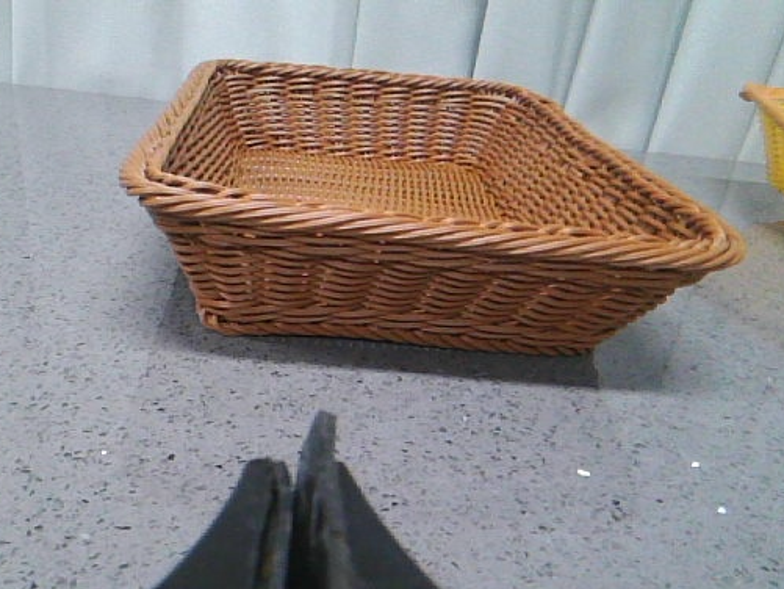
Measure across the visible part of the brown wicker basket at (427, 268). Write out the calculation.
Actual size ≈ 23.3 cm
Edges: (127, 191), (733, 227)
Size in the image = √((733 − 127)² + (227 − 191)²) = 607 px
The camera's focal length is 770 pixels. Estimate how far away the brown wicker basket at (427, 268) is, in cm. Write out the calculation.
Distance from the camera = focal length × actual size / size in the image = 770 × 23.3 / 607 = 29.6 cm
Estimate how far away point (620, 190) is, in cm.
38.4
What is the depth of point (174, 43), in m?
0.719
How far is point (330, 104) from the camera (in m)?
0.560
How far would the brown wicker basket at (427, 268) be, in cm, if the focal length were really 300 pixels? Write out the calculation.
Distance from the camera = focal length × actual size / size in the image = 300 × 23.3 / 607 = 11.5 cm
